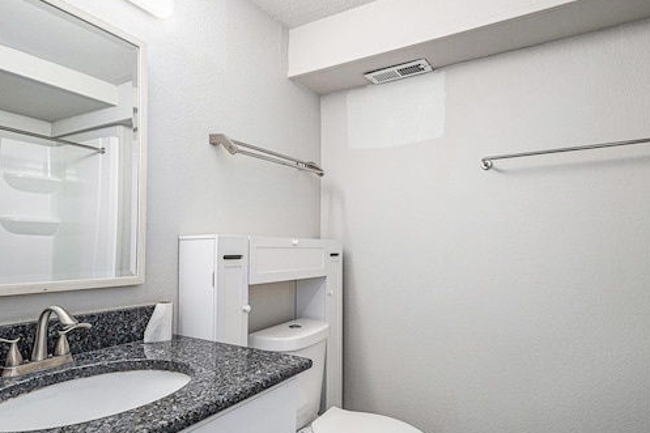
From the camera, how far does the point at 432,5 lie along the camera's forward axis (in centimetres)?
164

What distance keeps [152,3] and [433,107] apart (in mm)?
1261

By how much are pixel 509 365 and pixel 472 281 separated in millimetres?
384

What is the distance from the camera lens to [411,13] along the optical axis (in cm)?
168

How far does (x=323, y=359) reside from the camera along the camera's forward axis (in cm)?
174

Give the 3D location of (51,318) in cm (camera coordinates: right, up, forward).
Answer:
(-71, -27, 98)

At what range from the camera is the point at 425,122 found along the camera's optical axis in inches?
75.4

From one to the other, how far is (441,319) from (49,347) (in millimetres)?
1519

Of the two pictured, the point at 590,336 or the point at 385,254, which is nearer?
the point at 590,336

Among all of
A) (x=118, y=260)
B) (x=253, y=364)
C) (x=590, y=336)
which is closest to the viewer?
(x=253, y=364)

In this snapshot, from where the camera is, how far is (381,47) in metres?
1.73

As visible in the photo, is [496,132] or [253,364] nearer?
[253,364]

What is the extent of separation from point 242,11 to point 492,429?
2.14m

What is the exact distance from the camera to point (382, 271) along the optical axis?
6.47ft

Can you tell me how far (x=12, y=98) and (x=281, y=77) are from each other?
119cm

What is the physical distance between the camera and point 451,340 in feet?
5.79

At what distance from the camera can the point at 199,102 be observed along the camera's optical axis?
1.49 metres

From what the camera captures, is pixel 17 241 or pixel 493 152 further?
pixel 493 152

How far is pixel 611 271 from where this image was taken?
1500 mm

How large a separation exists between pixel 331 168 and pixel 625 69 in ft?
4.38

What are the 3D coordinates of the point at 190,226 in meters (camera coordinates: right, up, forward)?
(-0.50, -0.04, 1.42)

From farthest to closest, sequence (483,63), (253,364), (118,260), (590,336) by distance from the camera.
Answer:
(483,63) → (590,336) → (118,260) → (253,364)

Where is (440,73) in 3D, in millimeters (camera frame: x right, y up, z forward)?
(552, 681, 1899)
